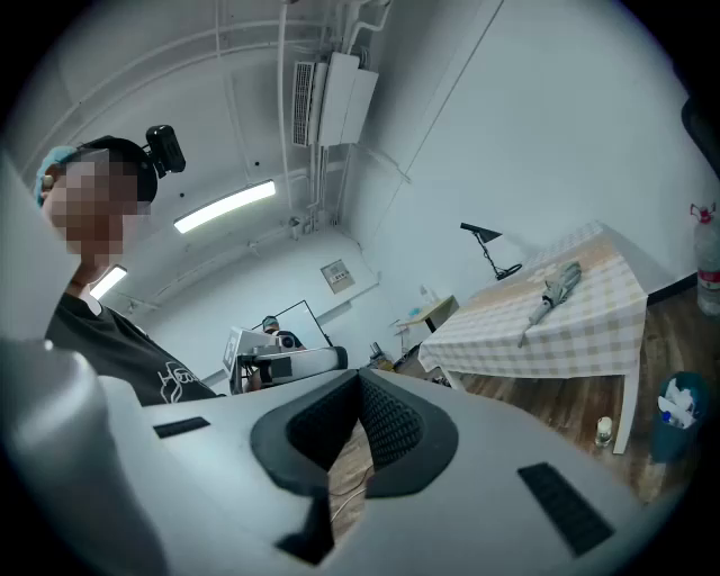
Depth reading at the point at (226, 327)? Round it.

2.4 m

In terms of depth, which comes first from the camera: the point at (404, 296) or the point at (429, 147)?

The point at (429, 147)

Guess how far the point at (441, 192) is from the lens. Round it.

1.5 m

Quick check: how far is the point at (441, 192) from the point at (404, 296)? Round it.

1.8 m

Is the point at (354, 298) further back in the scene than the point at (230, 151)?

Yes

Estimate how far from the lens the point at (413, 145) is. Round it.

1.4 m

Please determine how far apart the point at (413, 145) and the point at (354, 298) are. Round it.

2.4 m

